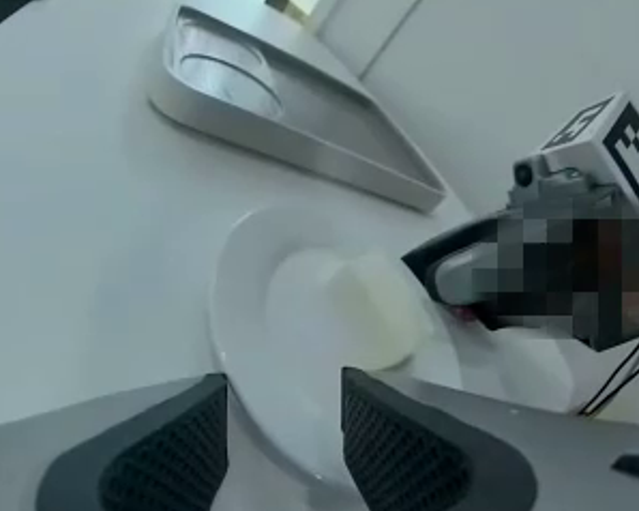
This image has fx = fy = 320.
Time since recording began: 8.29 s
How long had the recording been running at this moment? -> 8.29 seconds
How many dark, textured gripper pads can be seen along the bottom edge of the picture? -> There are two textured gripper pads along the bottom edge.
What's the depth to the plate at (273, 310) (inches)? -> 6.0 in.
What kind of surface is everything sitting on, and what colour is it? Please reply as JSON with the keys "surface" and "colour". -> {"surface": "tabletop", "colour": "white"}
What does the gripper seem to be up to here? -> It seems to be handling a dish or the pale item resting on it.
